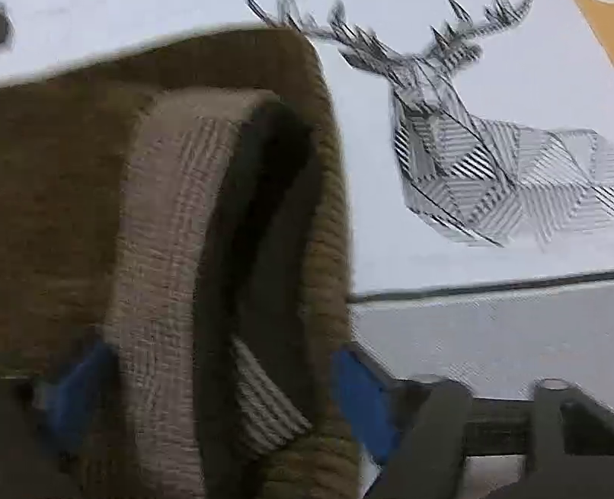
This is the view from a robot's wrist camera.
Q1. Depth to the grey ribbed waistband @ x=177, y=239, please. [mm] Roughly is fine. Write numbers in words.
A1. one hundred forty-three millimetres

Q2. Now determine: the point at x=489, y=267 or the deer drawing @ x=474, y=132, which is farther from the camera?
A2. the deer drawing @ x=474, y=132

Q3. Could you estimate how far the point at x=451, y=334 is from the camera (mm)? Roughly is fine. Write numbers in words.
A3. two hundred twenty-three millimetres

